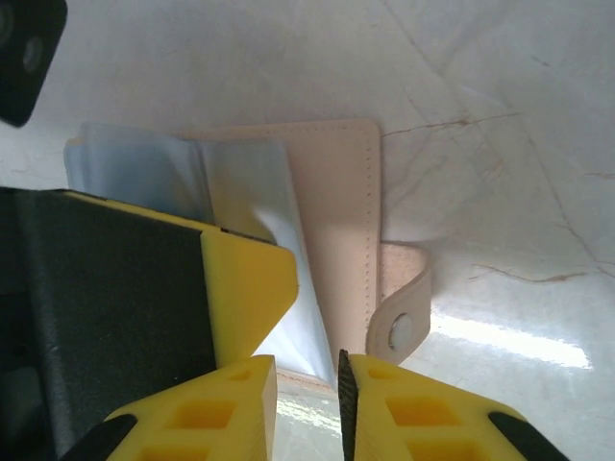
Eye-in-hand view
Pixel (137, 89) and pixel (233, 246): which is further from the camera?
pixel (137, 89)

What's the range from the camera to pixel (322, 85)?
12.7 centimeters

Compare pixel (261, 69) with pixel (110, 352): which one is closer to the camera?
pixel (110, 352)

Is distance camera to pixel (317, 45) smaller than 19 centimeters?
yes

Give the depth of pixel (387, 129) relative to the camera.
12.1 centimeters

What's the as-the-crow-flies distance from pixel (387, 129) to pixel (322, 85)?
2.7 centimeters

